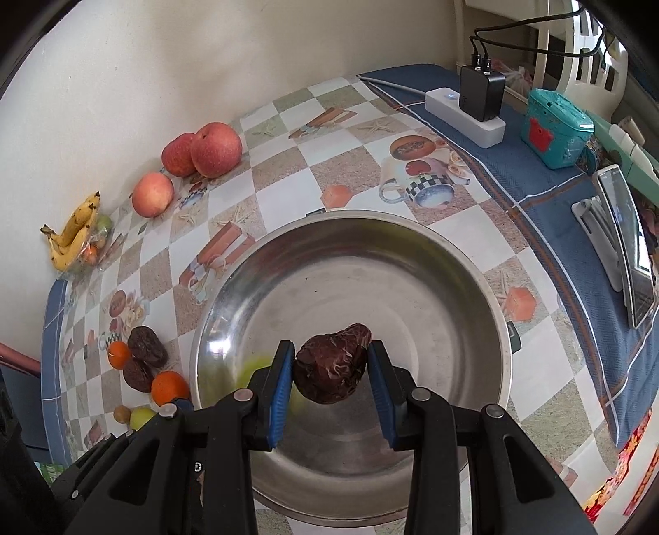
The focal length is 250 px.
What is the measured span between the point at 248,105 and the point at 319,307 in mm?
411

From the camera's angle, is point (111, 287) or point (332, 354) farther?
point (111, 287)

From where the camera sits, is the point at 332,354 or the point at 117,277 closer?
the point at 332,354

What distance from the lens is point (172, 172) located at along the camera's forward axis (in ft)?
1.070

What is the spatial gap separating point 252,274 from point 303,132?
9.15 inches

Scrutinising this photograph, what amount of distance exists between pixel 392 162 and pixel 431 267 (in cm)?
12.8

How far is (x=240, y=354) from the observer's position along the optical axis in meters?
0.204

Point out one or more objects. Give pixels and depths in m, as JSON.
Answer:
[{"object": "power strip", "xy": [473, 127], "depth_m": 0.226}, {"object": "dark wrinkled fruit", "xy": [331, 370], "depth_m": 0.109}, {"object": "steel bowl", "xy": [412, 231], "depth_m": 0.178}]

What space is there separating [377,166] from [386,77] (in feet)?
0.912

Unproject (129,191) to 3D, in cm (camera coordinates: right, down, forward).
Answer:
(-43.6, -20.1, 40.0)

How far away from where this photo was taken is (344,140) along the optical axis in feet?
0.872

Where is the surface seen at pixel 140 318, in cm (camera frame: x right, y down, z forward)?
(-24.0, 4.6, 25.5)

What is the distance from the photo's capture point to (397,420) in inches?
2.78

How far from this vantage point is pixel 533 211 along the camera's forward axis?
18.0 centimetres

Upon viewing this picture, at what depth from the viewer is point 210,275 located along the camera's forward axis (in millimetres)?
245

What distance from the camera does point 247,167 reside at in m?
0.302

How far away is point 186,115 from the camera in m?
0.338

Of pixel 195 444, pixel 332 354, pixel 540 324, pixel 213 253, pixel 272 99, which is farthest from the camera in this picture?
pixel 272 99
